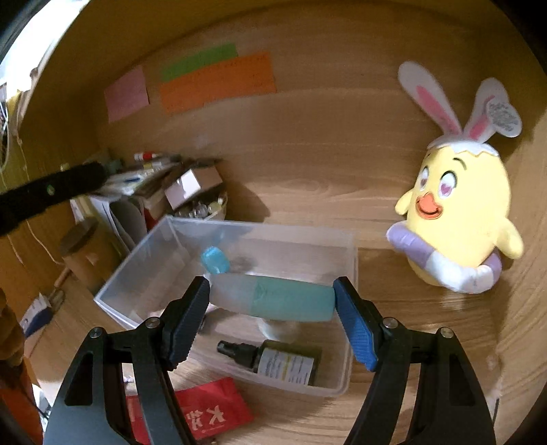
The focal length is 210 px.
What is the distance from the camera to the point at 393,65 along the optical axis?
0.576 feet

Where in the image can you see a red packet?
(212, 407)

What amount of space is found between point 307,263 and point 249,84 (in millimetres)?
260

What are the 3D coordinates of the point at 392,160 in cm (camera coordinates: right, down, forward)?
(17.8, -9.9, 25.9)

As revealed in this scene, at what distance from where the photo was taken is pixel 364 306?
0.084 meters

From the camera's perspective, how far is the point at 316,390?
0.100 meters

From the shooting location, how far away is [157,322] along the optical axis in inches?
2.75

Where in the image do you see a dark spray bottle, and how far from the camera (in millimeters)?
(273, 360), 145 millimeters

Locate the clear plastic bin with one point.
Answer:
(352,259)

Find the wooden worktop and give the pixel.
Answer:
[382, 306]

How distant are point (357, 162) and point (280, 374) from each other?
0.282 metres

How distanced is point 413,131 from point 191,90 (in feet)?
1.114

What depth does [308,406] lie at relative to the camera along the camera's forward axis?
138mm

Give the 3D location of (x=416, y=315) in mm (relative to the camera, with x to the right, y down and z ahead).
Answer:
(170, 101, 185)

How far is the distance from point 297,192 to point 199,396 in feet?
1.019

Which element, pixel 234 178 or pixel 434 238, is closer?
pixel 434 238

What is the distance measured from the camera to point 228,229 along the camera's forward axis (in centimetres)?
25.6

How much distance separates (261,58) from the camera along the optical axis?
0.220 meters

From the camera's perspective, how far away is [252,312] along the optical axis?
110mm

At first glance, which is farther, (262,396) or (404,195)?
(404,195)

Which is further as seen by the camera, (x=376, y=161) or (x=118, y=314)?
(x=376, y=161)

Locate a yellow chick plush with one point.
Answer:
(458, 212)

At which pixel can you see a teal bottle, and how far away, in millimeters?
(273,300), 109 millimeters
